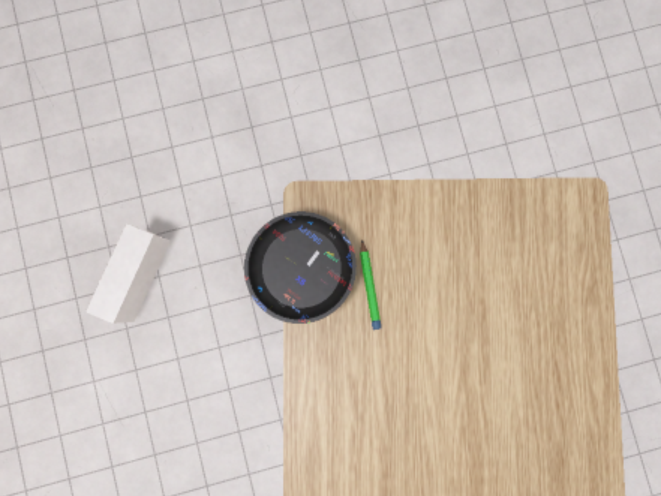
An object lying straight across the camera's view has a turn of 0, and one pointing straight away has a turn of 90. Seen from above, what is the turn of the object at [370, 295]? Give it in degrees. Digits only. 81
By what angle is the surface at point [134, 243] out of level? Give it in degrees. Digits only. 0
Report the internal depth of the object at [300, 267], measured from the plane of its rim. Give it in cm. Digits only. 2.2
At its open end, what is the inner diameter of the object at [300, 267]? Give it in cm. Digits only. 10.4
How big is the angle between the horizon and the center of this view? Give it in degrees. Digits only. 85
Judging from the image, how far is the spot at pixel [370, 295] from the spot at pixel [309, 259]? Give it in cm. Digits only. 7.3
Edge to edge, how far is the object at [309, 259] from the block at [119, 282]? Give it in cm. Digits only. 8.3
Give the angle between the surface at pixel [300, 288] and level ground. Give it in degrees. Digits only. 0
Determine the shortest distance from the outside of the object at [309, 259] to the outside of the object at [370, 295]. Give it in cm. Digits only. 1.2
